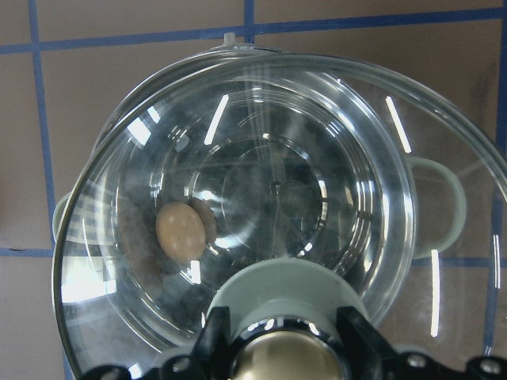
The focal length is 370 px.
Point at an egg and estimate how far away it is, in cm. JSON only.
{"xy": [180, 227], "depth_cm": 27.8}
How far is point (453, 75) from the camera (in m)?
0.347
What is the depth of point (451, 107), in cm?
17.4
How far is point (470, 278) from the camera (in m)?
0.368
